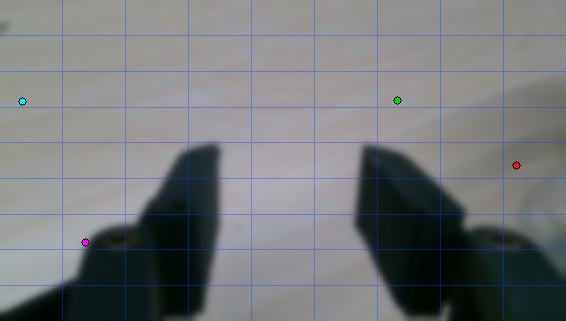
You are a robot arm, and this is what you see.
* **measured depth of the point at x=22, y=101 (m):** 0.23
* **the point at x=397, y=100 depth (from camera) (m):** 0.29
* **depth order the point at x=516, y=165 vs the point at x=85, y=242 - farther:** point at x=516, y=165
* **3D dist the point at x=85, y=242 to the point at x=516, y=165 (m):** 0.27
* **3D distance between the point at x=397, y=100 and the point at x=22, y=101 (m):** 0.25
